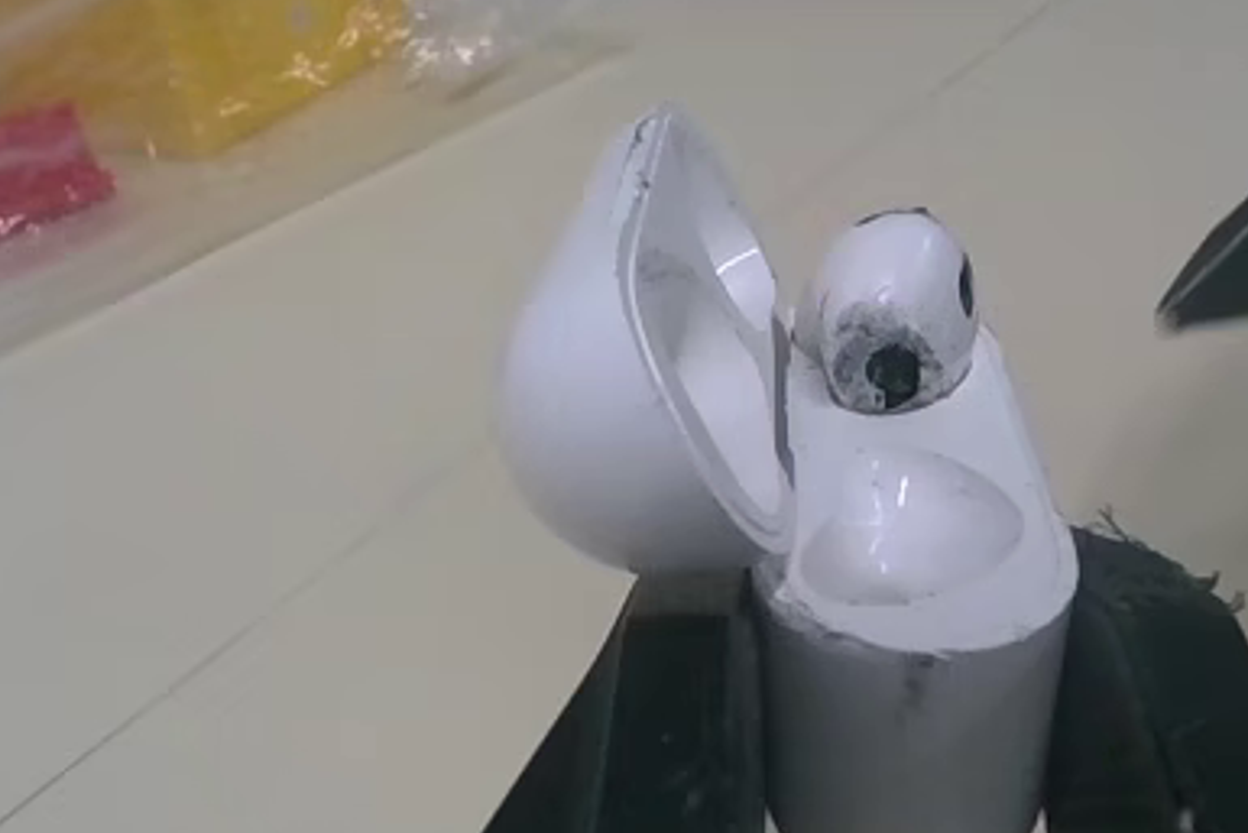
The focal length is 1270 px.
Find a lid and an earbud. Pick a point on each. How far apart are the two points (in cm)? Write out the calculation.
Lid: pixel (643, 364), depth ≈ 7.3 cm
Earbud: pixel (889, 316), depth ≈ 9.0 cm
Offset across the image ≈ 1.6 cm
Depth offset = 9.0 - 7.3 = 1.7 cm
Total distance = √(offset across the image² + depth offset²) = √(1.6² + 1.7²) = 2.3 cm
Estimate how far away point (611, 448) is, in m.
0.073
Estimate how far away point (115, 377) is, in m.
0.345
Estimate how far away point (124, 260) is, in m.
0.402
